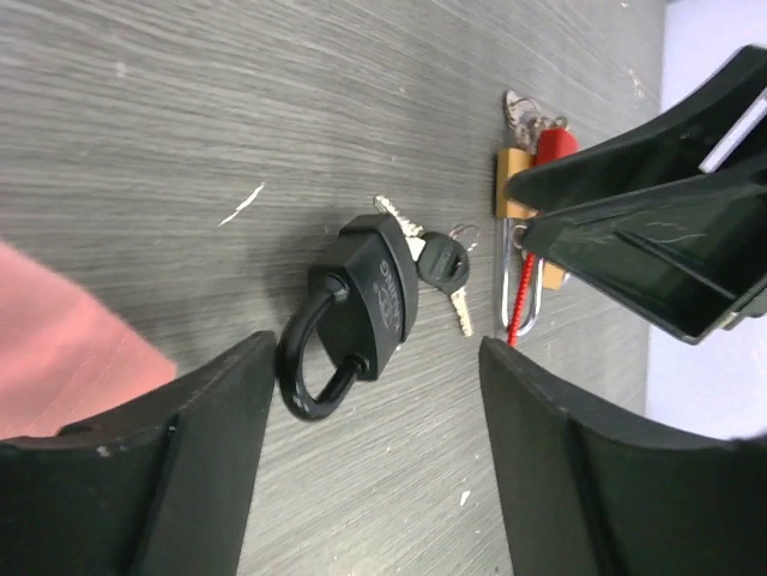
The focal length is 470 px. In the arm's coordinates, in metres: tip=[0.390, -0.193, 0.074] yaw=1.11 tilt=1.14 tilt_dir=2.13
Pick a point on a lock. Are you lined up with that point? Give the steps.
Lock: pixel (361, 305)
Going straight down, the gripper lands at: (269, 332)
Gap right in the image ≈ 0.011 m
Gap up in the image ≈ 0.011 m
Image right, in the arm's axes = (cos(yaw), sin(yaw)) = (cos(1.11), sin(1.11)) = (0.445, 0.896)
Image up, in the arm's axes = (-sin(yaw), cos(yaw)) = (-0.896, 0.445)
Move = gap right × image right + gap up × image up = 0.011 × (0.445, 0.896) + 0.011 × (-0.896, 0.445) = (-0.005, 0.015) m
Goal = tip + move = (0.390, -0.193) + (-0.005, 0.015) = (0.385, -0.178) m
Distance to move = √((-0.005)² + 0.015²) = 0.016 m
Lined up (within 0.02 m)? 0.016 < 0.02, so yes
